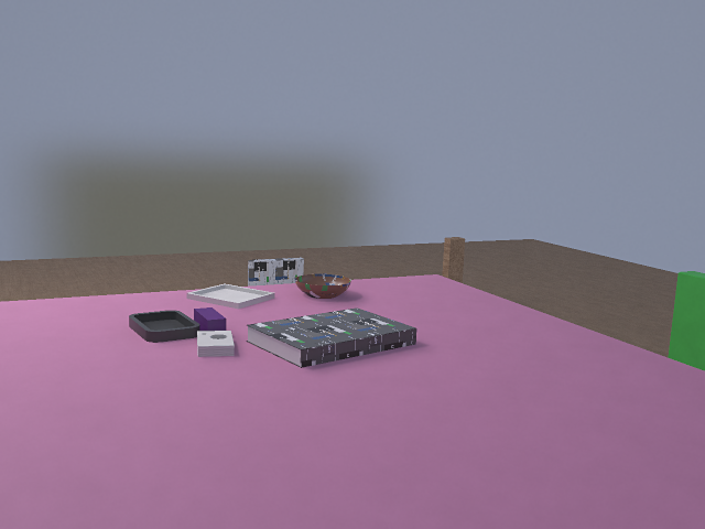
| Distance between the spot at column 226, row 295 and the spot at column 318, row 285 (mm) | 183mm |
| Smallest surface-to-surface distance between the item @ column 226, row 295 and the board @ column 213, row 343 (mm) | 201mm |
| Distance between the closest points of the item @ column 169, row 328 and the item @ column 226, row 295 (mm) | 127mm |
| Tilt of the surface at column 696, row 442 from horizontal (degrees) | 0° |
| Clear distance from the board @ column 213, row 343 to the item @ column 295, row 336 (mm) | 23mm |
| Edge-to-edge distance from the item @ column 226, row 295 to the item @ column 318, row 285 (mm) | 48mm |
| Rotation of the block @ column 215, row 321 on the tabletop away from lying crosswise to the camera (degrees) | 63° |
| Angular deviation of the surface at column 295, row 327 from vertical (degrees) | 90° |
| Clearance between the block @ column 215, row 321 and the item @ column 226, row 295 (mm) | 113mm |
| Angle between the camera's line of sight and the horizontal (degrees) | 11° |
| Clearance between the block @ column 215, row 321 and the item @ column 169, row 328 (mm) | 6mm |
